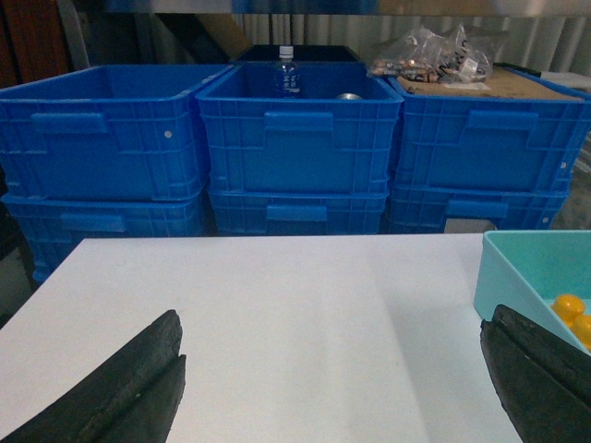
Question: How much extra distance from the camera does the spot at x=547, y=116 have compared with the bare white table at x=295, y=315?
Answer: 133 mm.

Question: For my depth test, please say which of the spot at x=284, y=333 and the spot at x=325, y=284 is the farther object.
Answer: The spot at x=325, y=284.

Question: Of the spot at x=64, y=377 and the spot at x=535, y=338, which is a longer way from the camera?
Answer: The spot at x=64, y=377.

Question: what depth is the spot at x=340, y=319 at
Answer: 450 mm.

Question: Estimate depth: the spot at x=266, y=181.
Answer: 626 mm.

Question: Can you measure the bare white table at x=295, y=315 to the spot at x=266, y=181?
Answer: 257 mm.

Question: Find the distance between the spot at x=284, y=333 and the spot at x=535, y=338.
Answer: 367 mm.

